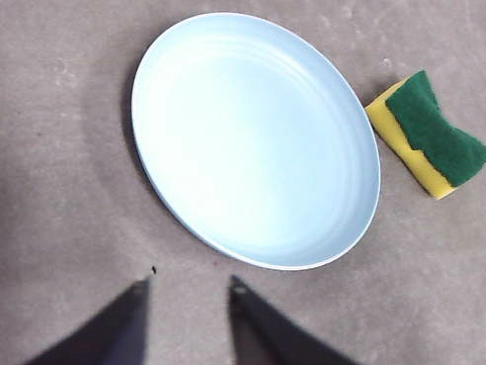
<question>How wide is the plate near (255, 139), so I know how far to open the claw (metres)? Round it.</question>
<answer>0.20 m or so.</answer>
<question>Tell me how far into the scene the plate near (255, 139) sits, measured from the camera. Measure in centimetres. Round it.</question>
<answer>Looks like 35 cm.</answer>
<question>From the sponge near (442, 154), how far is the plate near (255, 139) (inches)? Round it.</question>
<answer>It comes to 7 in.</answer>
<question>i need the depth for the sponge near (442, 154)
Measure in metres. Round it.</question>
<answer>Looks like 0.38 m.</answer>
